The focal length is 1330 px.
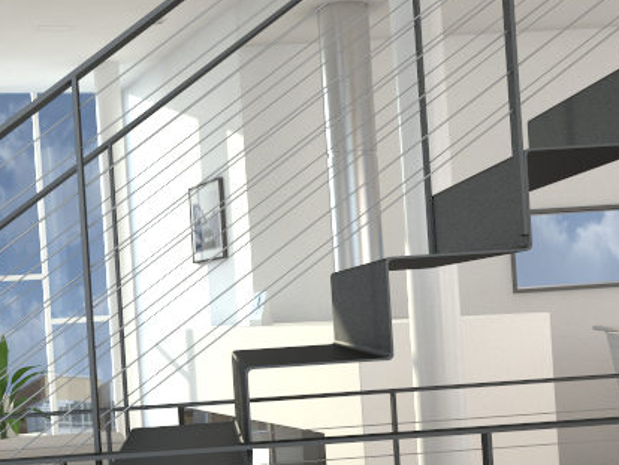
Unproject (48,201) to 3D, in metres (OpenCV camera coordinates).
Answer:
(-1.70, -0.20, 8.59)

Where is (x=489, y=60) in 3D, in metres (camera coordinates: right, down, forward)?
(0.88, -0.84, 6.61)

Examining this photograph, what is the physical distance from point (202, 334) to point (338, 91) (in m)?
1.34

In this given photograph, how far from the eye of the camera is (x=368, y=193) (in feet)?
18.6

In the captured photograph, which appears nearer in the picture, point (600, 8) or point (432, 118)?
point (432, 118)

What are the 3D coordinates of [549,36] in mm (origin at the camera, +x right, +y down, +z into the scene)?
(1182, -963, 6639)

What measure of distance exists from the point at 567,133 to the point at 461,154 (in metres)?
3.73

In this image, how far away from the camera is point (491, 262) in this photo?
6.55m

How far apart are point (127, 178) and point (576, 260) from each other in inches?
130

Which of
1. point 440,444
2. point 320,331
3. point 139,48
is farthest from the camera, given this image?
point 139,48

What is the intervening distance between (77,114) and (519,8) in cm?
420

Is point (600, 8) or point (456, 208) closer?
point (456, 208)

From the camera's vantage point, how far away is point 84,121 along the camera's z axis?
8.71m

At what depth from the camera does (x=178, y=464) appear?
2272mm

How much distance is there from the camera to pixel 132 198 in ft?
28.4

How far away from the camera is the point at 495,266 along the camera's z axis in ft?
21.5

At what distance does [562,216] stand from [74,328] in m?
3.46

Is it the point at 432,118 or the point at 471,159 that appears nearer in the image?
the point at 432,118

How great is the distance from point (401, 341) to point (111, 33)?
3119 mm

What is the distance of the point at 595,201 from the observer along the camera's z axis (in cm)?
661

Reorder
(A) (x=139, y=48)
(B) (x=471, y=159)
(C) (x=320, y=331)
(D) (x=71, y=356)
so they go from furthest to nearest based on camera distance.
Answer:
(D) (x=71, y=356) > (A) (x=139, y=48) > (B) (x=471, y=159) > (C) (x=320, y=331)

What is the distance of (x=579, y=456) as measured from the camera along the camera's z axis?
21.4 ft

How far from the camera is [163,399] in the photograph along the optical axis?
691 cm
